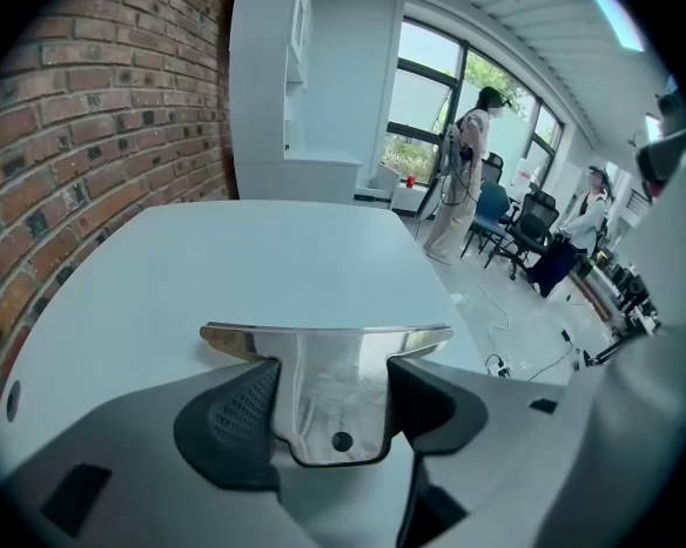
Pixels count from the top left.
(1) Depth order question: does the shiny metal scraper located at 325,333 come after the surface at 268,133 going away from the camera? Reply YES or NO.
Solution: NO
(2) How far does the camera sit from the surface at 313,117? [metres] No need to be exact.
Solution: 1.37 metres
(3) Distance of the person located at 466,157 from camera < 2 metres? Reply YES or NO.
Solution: YES
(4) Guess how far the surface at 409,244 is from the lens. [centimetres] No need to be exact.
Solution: 26 centimetres
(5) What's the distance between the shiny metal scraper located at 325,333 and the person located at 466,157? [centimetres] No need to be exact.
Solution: 165 centimetres
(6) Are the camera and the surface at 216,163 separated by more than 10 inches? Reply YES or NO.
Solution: YES
